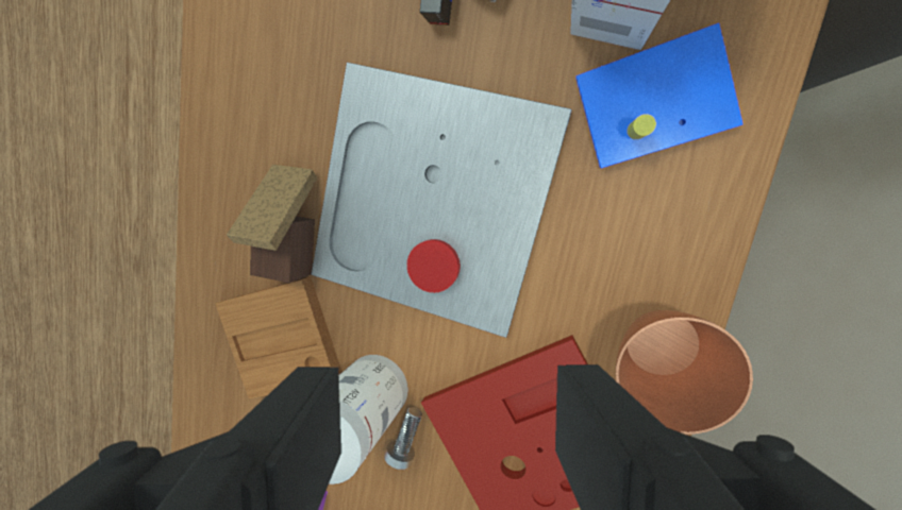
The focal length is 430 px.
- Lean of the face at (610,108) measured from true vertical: 90 deg
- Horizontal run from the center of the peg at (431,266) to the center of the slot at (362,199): 3.7 inches
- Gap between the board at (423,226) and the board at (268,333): 0.3 inches
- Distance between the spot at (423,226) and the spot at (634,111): 8.0 inches
